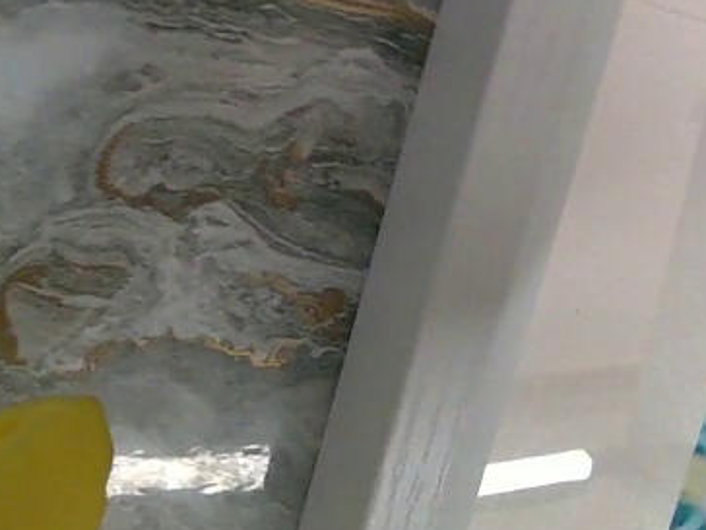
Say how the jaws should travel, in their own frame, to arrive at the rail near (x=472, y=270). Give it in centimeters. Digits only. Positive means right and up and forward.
[+0.4, +0.9, +2.3]

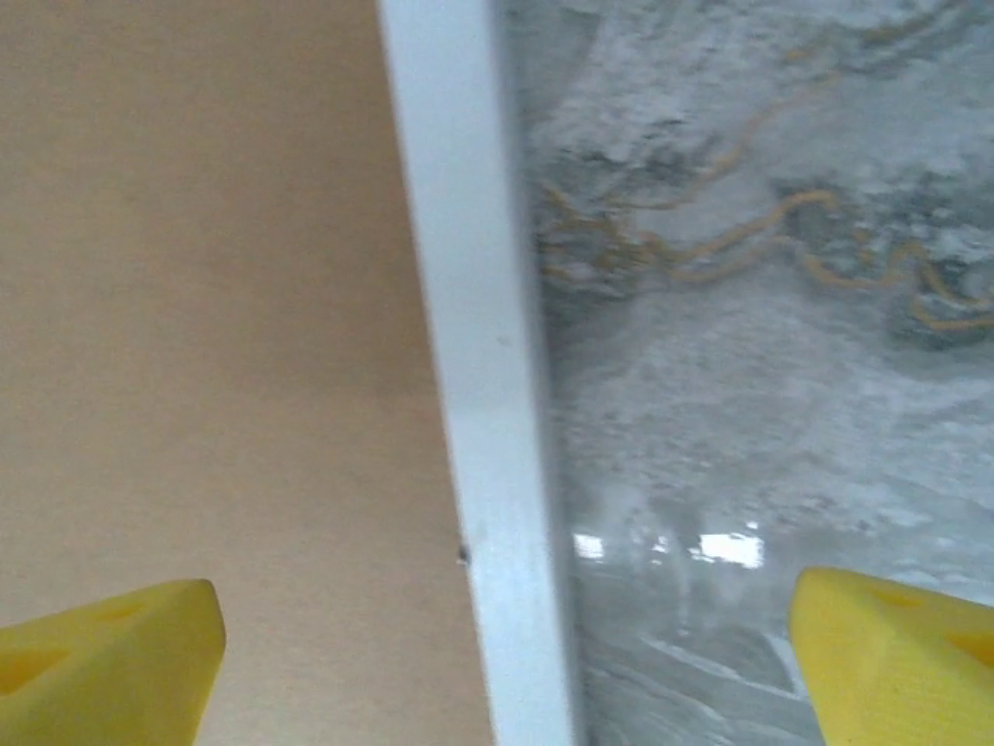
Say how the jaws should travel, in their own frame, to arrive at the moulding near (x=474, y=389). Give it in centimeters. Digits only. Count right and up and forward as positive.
[-0.6, +1.6, +4.2]

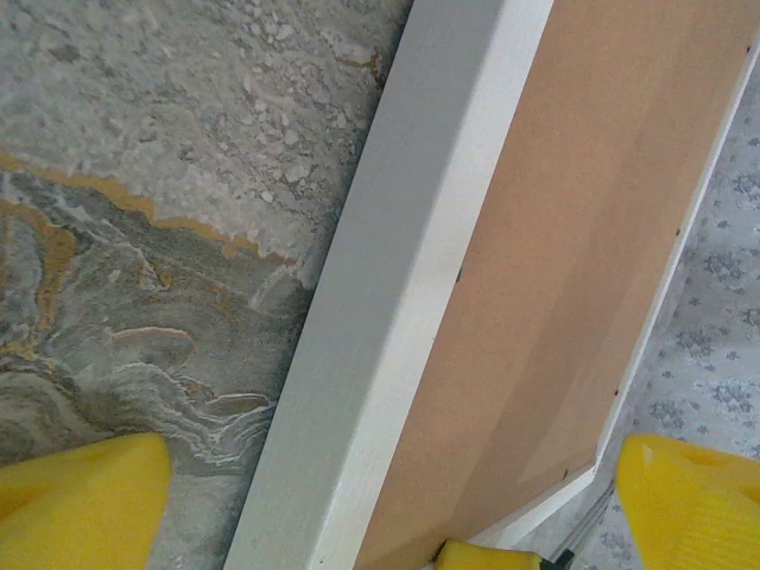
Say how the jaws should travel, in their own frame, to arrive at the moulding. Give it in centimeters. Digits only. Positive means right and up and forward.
[+0.0, +3.2, +2.0]

